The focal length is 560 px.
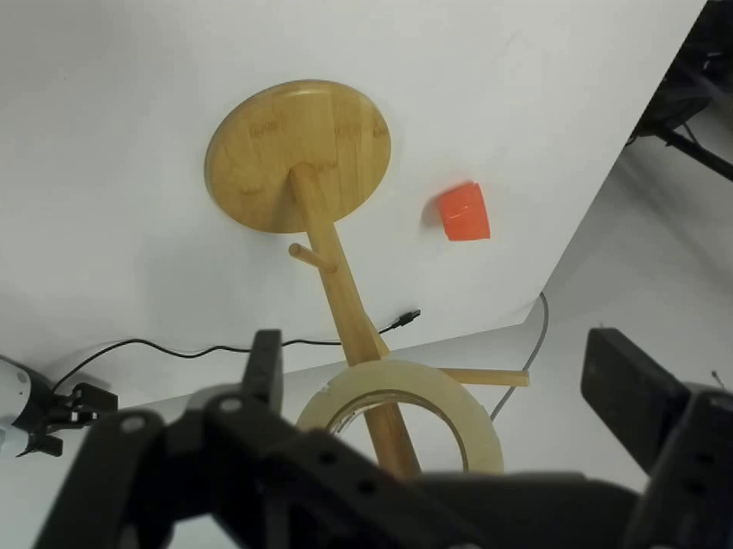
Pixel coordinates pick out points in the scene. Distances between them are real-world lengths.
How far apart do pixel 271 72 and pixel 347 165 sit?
0.110 m

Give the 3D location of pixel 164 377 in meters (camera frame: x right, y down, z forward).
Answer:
(-0.265, 0.135, 0.715)

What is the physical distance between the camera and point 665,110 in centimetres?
106.2

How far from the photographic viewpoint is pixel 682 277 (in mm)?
1039

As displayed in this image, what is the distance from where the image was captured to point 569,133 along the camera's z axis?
0.575 meters

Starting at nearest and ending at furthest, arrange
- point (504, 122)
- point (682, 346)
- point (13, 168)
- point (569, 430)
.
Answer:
point (13, 168), point (504, 122), point (569, 430), point (682, 346)

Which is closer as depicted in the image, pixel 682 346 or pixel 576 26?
pixel 576 26

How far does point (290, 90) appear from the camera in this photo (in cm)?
42.5

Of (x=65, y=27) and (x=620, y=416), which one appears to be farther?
(x=65, y=27)

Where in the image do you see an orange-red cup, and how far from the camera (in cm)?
[464, 211], 57.0 cm

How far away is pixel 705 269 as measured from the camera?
1056 millimetres

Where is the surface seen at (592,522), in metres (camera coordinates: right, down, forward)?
(0.034, 0.038, 0.089)

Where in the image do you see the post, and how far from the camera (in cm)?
(343, 293), 40.0 cm

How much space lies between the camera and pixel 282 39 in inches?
15.70

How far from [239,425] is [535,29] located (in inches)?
17.76

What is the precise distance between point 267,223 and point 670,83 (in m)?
0.844

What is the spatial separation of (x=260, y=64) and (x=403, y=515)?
15.34 inches

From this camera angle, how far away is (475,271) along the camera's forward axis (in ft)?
2.400

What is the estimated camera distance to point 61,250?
490mm
